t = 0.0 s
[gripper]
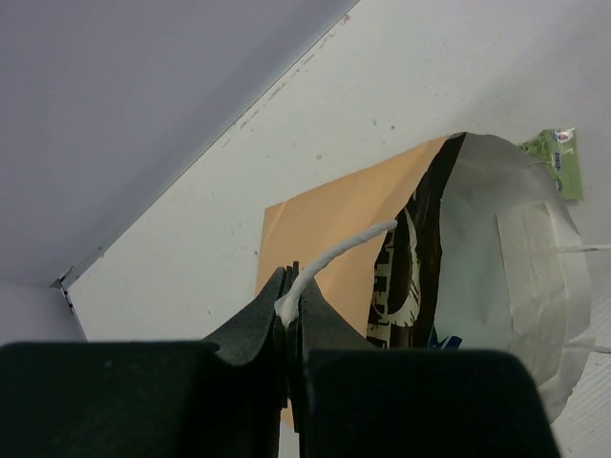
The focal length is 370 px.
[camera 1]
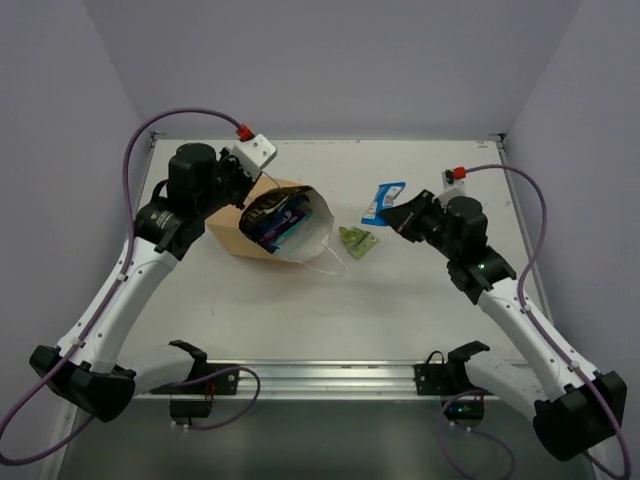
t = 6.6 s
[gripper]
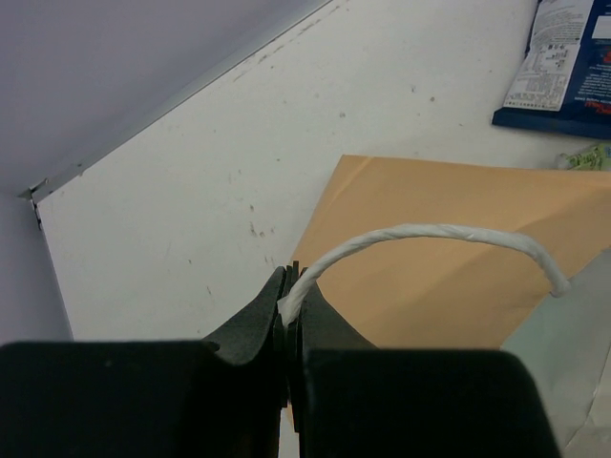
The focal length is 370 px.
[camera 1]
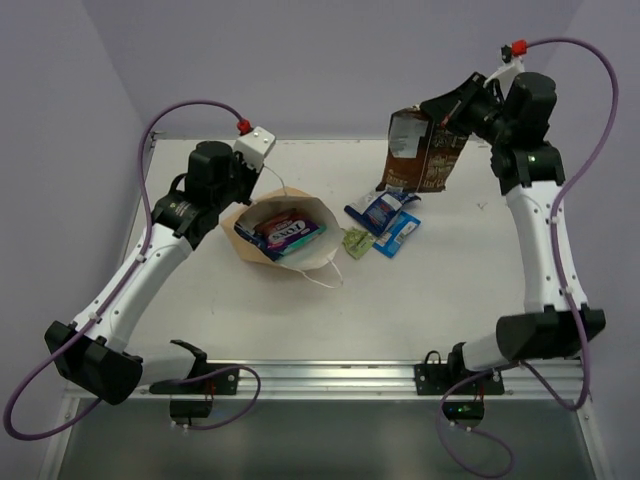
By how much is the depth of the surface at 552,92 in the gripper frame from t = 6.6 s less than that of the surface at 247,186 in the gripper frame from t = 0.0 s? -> 196mm
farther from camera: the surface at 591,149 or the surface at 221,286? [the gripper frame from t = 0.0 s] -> the surface at 221,286
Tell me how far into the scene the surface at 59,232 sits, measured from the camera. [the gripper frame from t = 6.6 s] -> roughly 558mm
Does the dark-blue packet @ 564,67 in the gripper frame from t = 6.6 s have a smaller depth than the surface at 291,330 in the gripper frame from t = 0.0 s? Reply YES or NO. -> NO
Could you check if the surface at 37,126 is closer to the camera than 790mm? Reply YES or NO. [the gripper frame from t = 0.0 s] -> YES
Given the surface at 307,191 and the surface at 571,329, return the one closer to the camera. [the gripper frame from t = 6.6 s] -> the surface at 571,329
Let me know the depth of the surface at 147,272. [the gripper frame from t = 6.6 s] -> roughly 499mm
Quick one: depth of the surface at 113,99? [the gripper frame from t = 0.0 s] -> roughly 506mm
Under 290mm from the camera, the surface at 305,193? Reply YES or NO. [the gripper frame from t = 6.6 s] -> NO
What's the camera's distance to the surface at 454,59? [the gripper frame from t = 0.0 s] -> roughly 501mm
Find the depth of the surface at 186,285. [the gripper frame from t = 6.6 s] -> roughly 479mm
